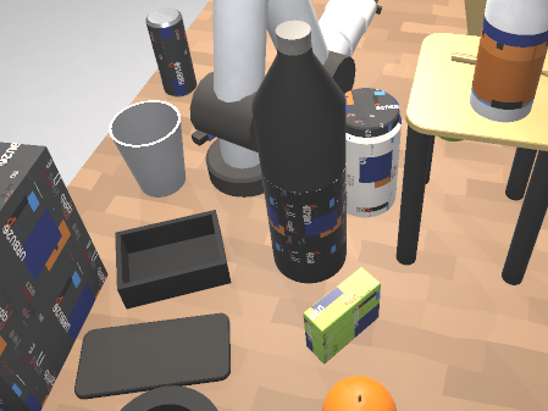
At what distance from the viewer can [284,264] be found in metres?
0.686

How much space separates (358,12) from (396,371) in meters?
0.506

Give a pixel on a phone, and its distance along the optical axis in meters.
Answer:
[154,355], 0.648 meters

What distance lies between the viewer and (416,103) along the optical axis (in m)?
0.557

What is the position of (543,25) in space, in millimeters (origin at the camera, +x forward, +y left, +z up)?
(453, -216, 144)

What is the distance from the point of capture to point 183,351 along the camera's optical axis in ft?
2.123

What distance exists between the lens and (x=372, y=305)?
628mm

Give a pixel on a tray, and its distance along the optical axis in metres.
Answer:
[170,255], 0.739 metres

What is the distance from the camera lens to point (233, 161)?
0.776m

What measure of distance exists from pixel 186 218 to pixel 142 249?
69 mm

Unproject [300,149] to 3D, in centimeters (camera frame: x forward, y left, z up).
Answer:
(53.7, -2.5, 5.1)

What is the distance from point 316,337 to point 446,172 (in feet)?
1.048

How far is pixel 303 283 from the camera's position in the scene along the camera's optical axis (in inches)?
27.46

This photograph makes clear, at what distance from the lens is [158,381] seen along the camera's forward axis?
62.9cm

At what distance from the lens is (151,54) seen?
2307 millimetres
